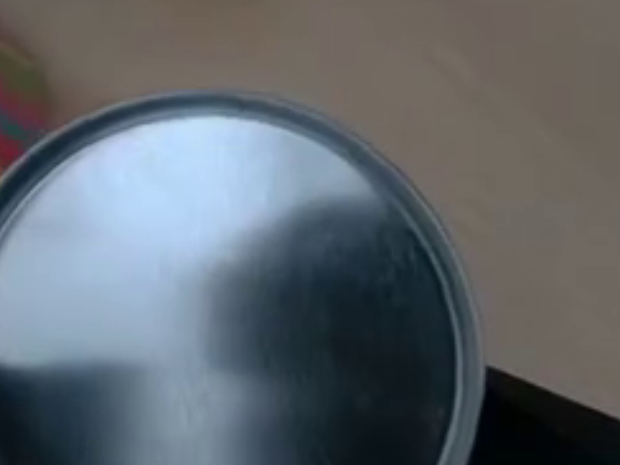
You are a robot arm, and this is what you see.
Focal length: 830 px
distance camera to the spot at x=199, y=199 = 98 millimetres
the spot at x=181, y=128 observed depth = 99 millimetres
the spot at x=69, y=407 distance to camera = 93 millimetres
